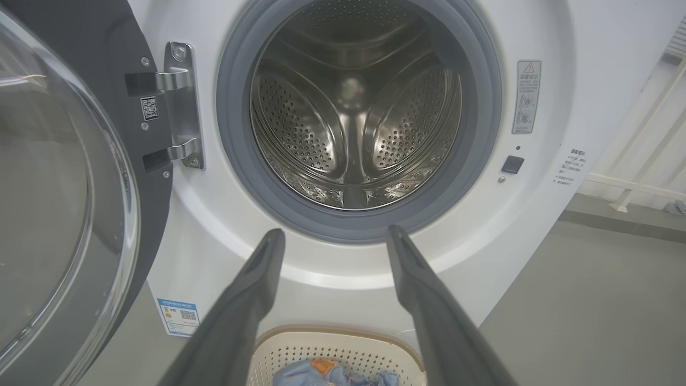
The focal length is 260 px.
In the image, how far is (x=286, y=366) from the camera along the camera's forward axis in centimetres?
45.1

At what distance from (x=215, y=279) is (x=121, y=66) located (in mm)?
311

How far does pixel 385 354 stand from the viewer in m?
0.445

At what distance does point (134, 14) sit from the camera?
0.223 m

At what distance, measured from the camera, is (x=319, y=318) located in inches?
17.57

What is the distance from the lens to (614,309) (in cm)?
73.9

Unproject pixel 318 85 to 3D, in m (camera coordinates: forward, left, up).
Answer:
(0.574, 0.049, 0.220)

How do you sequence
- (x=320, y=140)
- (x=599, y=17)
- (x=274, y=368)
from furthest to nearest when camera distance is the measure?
(x=320, y=140)
(x=274, y=368)
(x=599, y=17)

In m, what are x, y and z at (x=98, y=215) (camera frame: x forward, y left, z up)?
(0.192, 0.181, -0.021)

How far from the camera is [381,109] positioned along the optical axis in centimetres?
59.1

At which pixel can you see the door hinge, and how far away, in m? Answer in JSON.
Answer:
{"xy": [181, 105], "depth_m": 0.269}

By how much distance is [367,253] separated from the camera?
40.3 cm

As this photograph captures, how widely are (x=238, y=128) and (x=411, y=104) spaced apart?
0.389 m

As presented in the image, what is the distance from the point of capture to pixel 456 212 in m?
0.361

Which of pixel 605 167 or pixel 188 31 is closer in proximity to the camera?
pixel 188 31

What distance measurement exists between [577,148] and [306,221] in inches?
13.35

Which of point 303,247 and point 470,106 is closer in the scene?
point 470,106

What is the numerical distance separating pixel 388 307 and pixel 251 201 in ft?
0.922
